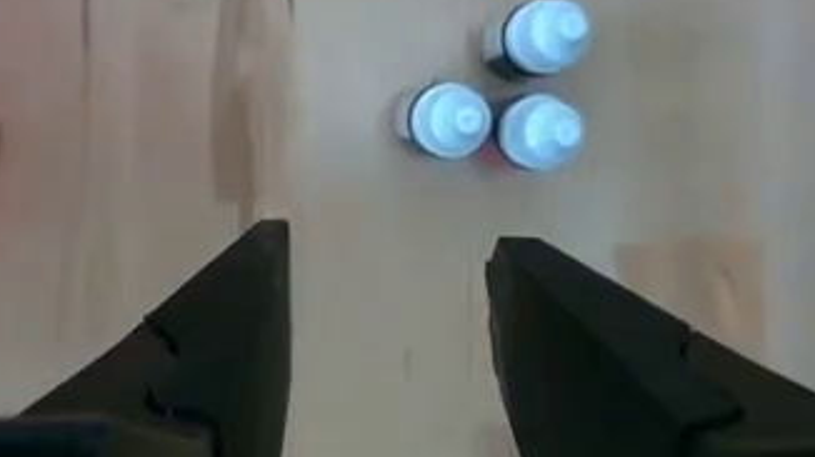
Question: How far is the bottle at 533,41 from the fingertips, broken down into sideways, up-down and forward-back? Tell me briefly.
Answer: 3.7 cm right, 0.9 cm up and 8.4 cm forward to reach the bottle at 533,41.

